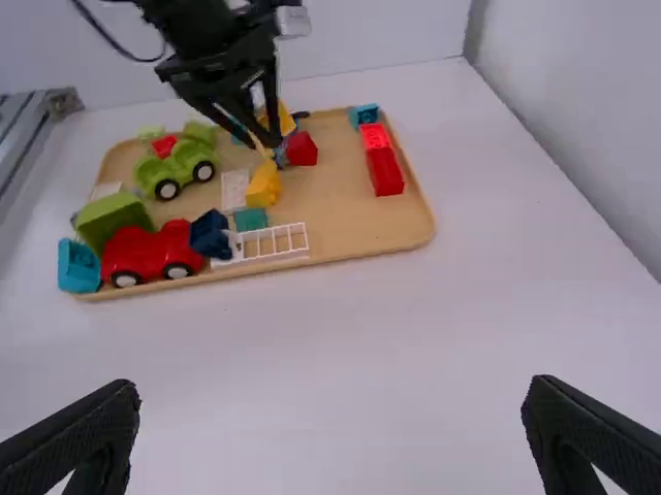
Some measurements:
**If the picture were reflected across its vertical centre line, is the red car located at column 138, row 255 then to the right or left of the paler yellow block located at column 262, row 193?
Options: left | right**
right

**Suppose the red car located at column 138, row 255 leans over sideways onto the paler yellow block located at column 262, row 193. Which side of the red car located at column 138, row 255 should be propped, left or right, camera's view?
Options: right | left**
right

